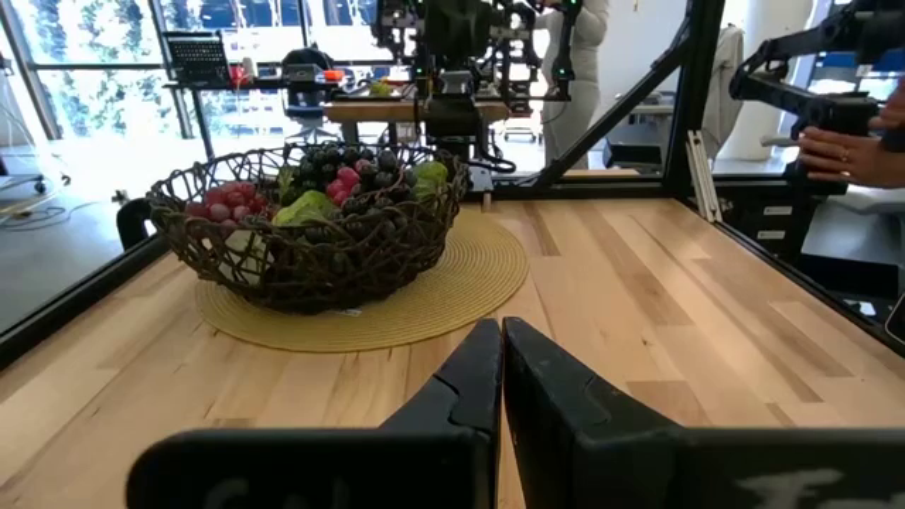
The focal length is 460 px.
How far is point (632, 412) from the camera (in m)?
0.062
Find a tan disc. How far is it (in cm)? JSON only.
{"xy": [475, 277], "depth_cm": 49.6}
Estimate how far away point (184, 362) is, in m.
0.371
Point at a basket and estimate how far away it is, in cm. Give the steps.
Location: (328, 263)
Opposite edges: (155, 225), (446, 232)
Apparent span = √((446 - 155)² + (232 - 225)²) = 291 px
True span ≈ 25.5 cm
Depth = focal length · true span / apparent span = 460 · 25.5 / 291 = 40.3 cm
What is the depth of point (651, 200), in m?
0.731
